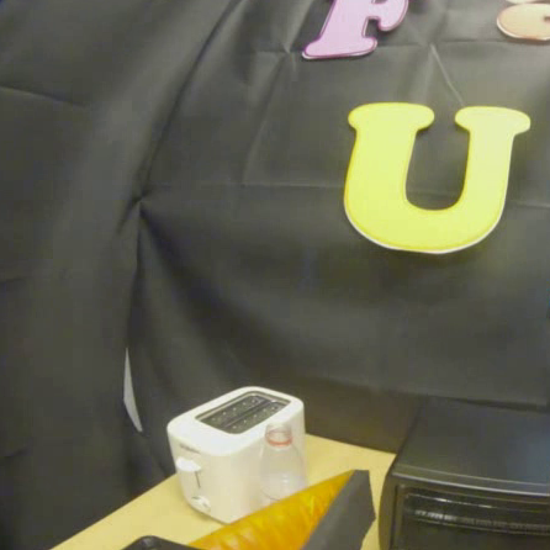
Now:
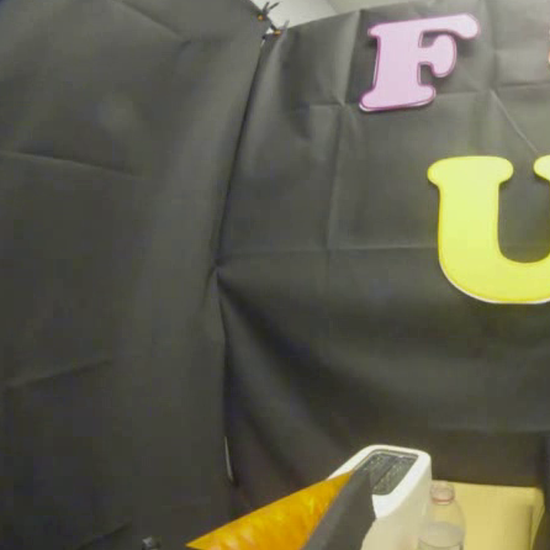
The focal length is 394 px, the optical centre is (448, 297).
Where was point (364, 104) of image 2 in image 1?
[306, 52]
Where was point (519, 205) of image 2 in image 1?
[434, 153]
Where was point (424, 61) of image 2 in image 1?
[373, 15]
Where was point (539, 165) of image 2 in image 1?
[461, 115]
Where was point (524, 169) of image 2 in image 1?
[446, 118]
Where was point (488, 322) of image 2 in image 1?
[388, 272]
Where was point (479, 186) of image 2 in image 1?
[396, 131]
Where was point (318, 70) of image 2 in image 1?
[274, 21]
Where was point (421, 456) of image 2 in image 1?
[293, 403]
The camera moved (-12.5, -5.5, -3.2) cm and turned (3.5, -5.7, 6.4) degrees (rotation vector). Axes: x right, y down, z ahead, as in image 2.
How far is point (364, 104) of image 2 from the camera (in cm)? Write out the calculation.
Same point in image 1: (306, 52)
Lens distortion: too large to triangulate
Depth ≈ 82.0 cm
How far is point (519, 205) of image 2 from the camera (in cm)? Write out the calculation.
Same point in image 1: (434, 153)
Lens distortion: too large to triangulate
Depth ≈ 75.9 cm
